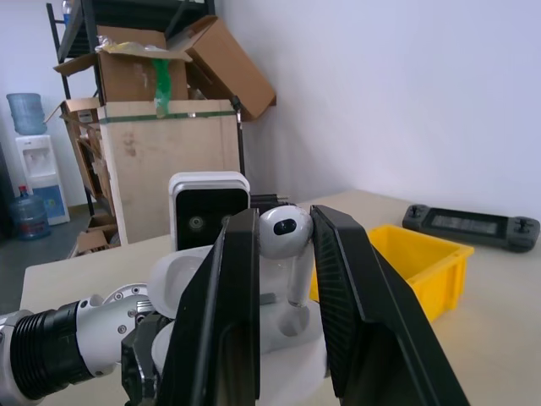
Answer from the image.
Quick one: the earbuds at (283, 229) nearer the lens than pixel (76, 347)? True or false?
true
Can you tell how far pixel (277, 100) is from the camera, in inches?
48.9in
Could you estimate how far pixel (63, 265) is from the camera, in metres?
0.591m
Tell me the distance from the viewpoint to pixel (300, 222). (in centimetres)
9.6cm
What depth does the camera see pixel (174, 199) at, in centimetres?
18.8cm
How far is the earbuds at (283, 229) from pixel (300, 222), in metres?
0.005m
